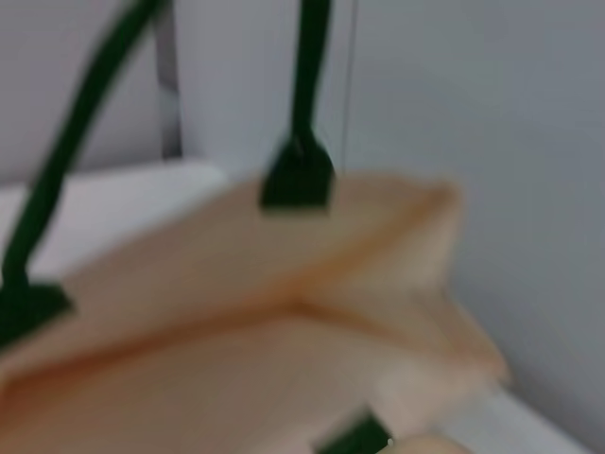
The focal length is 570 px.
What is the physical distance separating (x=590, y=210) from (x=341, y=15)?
29.8cm

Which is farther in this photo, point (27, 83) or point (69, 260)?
point (27, 83)

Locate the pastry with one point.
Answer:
(430, 445)

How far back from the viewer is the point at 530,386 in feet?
1.533

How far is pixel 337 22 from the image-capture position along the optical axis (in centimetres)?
56.3

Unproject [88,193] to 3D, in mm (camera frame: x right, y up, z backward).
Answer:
(-279, 44, -729)

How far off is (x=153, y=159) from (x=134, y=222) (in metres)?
0.255

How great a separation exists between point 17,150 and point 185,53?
0.872 ft

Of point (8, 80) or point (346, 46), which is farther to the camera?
point (8, 80)

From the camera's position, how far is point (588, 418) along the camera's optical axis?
1.412 feet

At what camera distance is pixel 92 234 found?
0.636 m

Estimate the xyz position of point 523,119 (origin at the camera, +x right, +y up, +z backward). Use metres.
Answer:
(0.158, 0.080, -0.424)

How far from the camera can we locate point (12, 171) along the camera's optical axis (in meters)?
0.780

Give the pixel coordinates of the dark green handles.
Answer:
(303, 141)

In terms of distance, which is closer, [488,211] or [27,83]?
[488,211]

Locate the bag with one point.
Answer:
(284, 312)

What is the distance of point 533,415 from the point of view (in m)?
0.416

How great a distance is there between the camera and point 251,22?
68.2 centimetres

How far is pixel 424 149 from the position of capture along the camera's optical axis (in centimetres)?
50.5

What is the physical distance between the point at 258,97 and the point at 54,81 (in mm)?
288
